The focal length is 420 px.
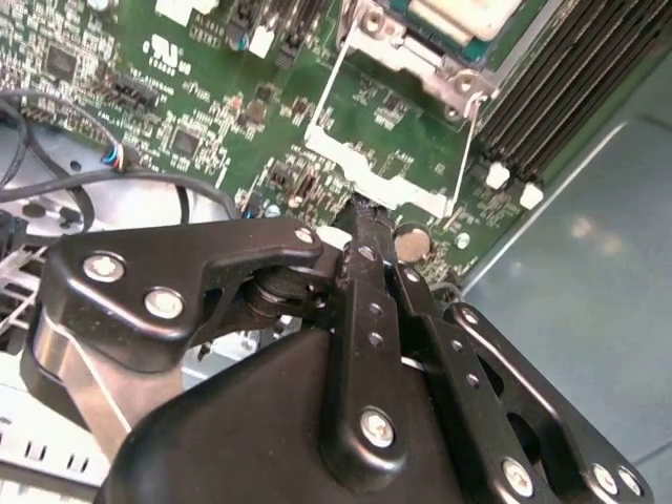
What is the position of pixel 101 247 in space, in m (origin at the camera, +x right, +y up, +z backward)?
(-0.041, 0.000, -0.072)

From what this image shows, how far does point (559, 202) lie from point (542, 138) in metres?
0.032

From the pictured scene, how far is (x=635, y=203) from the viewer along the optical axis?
0.159 meters

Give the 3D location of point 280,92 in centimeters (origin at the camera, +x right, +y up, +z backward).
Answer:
(-2.3, 6.9, -18.2)

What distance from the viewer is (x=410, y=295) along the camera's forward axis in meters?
0.116

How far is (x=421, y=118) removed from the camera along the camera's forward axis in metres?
0.188

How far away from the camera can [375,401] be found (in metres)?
0.067

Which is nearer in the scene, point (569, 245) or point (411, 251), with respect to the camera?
point (569, 245)

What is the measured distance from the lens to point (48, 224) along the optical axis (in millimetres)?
227

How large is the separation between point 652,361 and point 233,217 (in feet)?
0.544

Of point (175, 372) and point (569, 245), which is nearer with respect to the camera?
point (175, 372)

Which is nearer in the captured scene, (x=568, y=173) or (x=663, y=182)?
(x=663, y=182)

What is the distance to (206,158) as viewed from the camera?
199mm

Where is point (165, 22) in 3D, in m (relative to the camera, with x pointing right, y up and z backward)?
(-0.069, 0.093, -0.168)

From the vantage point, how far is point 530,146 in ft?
0.624

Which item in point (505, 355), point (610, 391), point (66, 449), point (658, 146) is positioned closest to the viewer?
point (505, 355)

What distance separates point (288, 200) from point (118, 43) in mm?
97

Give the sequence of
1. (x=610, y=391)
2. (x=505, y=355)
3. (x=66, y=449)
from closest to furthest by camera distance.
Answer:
(x=505, y=355)
(x=610, y=391)
(x=66, y=449)

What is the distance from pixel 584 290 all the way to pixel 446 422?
11.8 centimetres

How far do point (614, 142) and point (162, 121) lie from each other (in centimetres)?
20.2

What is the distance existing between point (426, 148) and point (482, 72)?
0.128 feet

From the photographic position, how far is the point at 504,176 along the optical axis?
7.23 inches

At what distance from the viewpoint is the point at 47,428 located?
0.182 m
